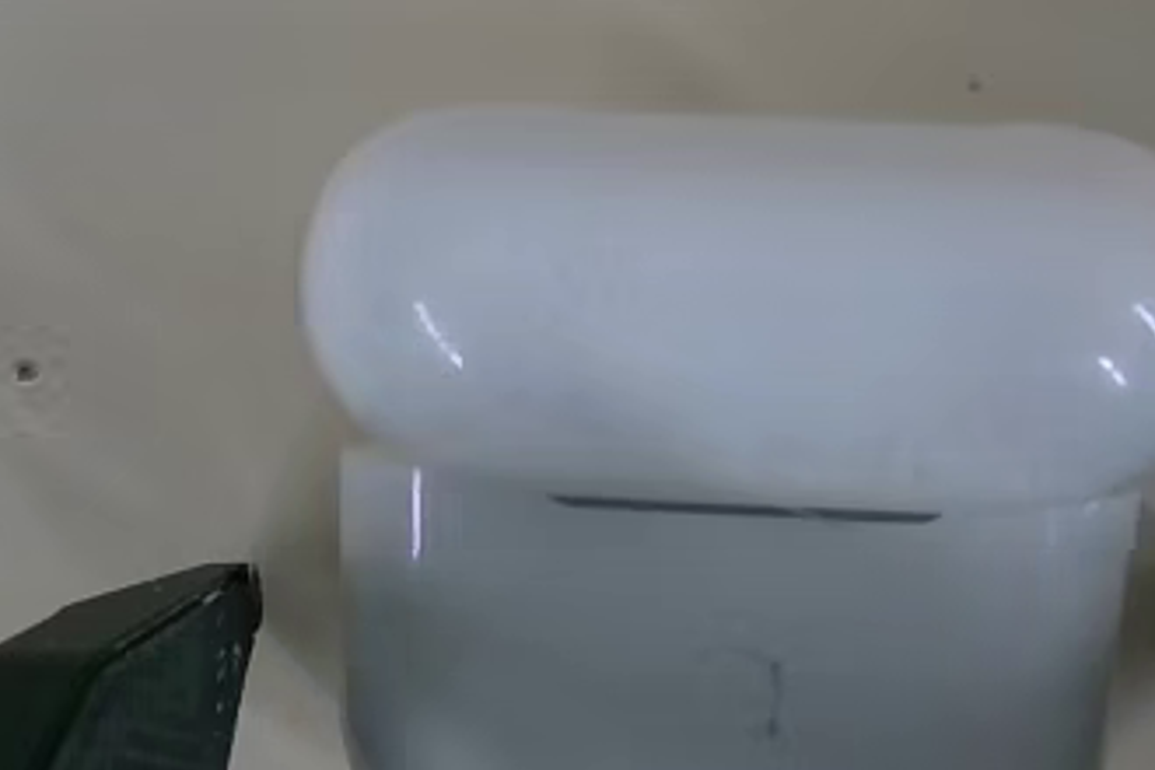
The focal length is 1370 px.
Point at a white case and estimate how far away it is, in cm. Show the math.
Location: (754, 498)
Endpoints: (340, 495), (1138, 520)
Span in the image = sqrt((1138 - 340)**2 + (520 - 495)**2) = 798 px
True span ~ 5.0 cm
Depth = focal length * true span / span in the image = 1370 * 5.0 / 798 = 8.6 cm
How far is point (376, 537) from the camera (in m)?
0.087
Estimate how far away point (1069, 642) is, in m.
0.084
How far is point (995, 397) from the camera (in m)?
0.073
